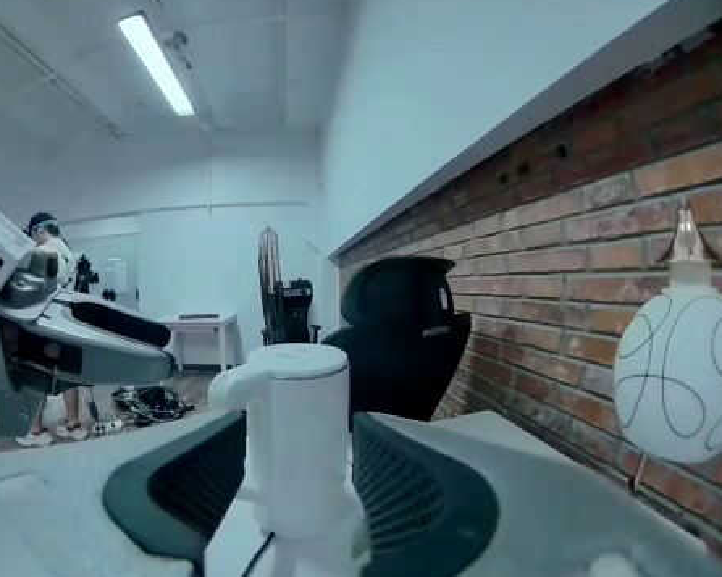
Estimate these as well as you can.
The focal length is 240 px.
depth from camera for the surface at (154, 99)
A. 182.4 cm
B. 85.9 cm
A
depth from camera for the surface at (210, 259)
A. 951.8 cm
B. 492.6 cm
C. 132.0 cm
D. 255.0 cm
D
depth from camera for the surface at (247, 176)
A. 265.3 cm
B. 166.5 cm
A
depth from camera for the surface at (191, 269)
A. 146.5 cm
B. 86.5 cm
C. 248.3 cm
C
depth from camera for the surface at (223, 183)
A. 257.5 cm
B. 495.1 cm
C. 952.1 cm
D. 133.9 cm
A
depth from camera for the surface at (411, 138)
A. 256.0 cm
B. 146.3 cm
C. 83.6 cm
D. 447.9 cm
C
